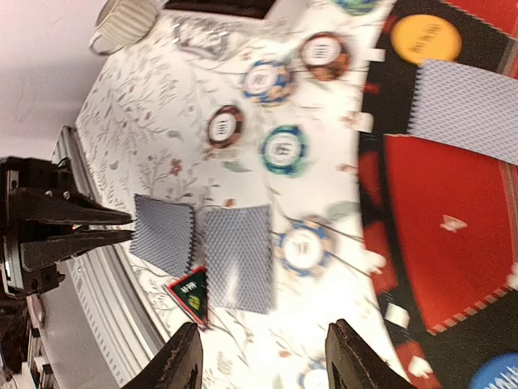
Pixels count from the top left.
(1) Along the horizontal axis, is the end effector left of the small red-black triangle?
Solution: No
(2) Which sideways move, left or right, gets the gripper away from the grey-blue-backed playing card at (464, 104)?
Solution: Left
(3) Is the grey-blue-backed playing card a place that the small red-black triangle reaches by moving closer to the camera or farther from the camera?
Solution: Closer
(4) The small red-black triangle doesn't move. Which direction in the frame, up or down, does the grey-blue-backed playing card have to travel to reach it?
Solution: Down
